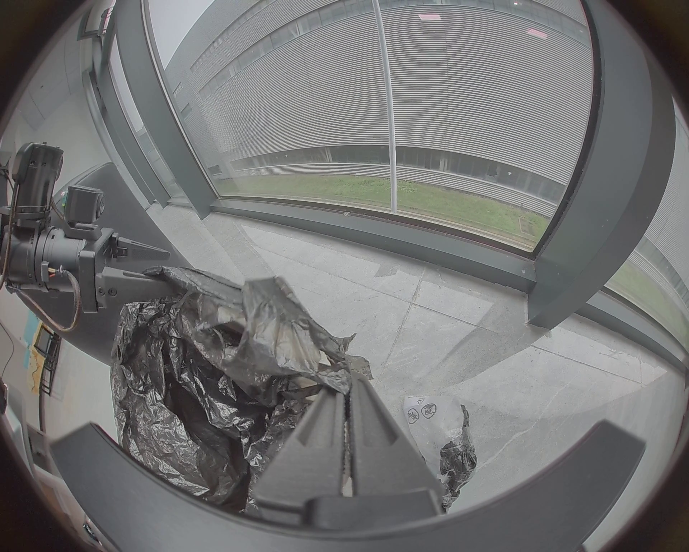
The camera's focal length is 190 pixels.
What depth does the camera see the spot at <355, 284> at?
The spot at <355, 284> is at a depth of 44.1 centimeters.
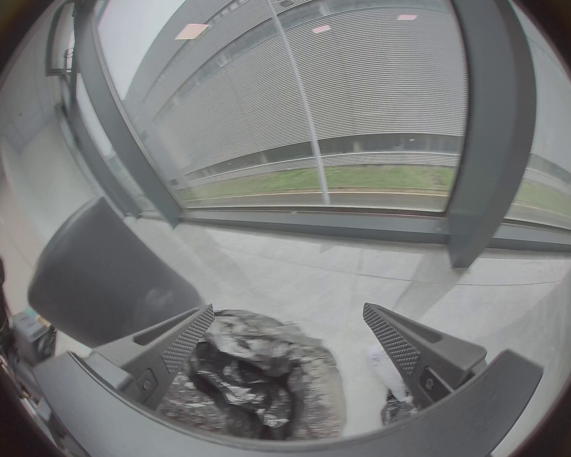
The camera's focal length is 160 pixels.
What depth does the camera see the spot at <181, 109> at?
The spot at <181, 109> is at a depth of 46.6 centimeters.
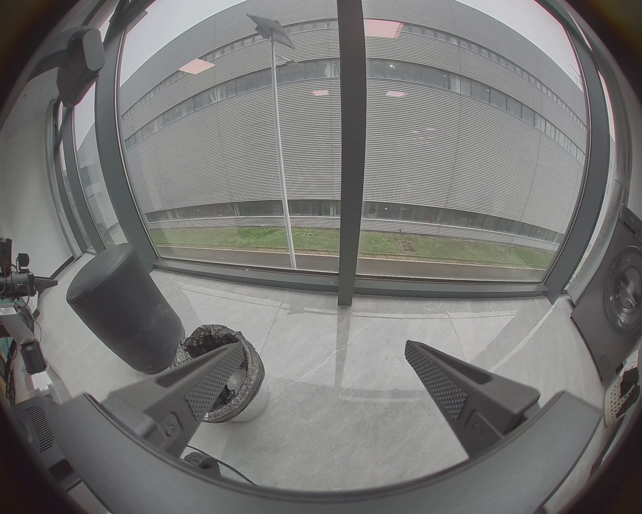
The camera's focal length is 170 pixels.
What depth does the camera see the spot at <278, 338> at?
The spot at <278, 338> is at a depth of 64.8 centimeters.
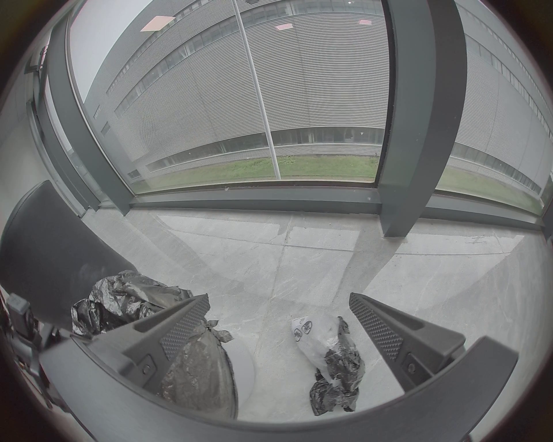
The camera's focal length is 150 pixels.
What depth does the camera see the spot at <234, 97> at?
The spot at <234, 97> is at a depth of 32.5 centimeters.
